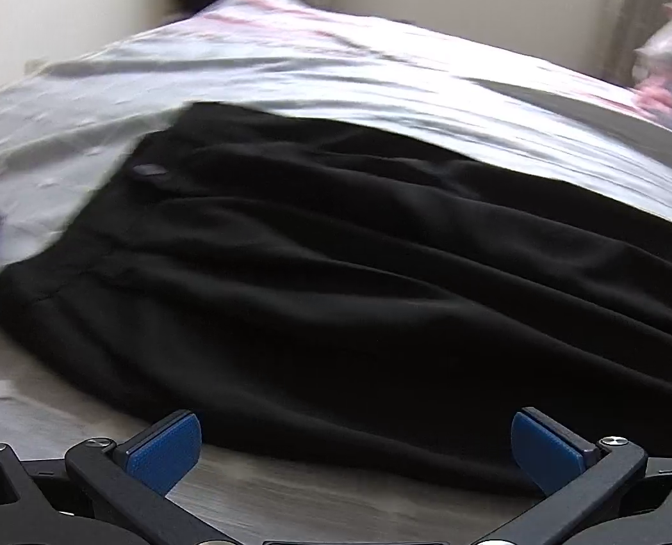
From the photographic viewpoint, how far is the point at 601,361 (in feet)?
0.847

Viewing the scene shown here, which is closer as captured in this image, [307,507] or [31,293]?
[307,507]

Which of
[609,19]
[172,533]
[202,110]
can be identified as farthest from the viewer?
[609,19]

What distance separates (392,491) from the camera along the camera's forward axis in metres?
0.204

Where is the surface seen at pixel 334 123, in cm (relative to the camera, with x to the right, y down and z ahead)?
(-0.2, -15.7, 48.7)

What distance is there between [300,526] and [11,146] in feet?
1.595

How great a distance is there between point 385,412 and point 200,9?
2.215 metres

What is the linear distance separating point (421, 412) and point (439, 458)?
1.21 inches

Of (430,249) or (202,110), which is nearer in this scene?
(430,249)

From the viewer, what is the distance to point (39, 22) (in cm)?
116.9

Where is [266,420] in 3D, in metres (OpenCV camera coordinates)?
(-0.033, 0.069, 0.215)

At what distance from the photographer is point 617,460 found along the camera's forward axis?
8.0cm

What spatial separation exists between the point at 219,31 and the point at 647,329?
102.8cm

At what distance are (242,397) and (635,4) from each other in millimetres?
2487

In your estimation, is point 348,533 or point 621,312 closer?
point 348,533

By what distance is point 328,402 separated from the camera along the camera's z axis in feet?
0.765

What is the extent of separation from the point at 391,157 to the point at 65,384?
35.7cm

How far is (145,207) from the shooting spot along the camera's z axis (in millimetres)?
346

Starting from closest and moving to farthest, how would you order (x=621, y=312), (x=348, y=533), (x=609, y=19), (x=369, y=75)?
(x=348, y=533), (x=621, y=312), (x=369, y=75), (x=609, y=19)

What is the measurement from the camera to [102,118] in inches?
19.32

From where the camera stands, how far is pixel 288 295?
0.284 metres

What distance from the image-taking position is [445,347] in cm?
25.9

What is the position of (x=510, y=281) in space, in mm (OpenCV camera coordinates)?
(118, 6, 310)
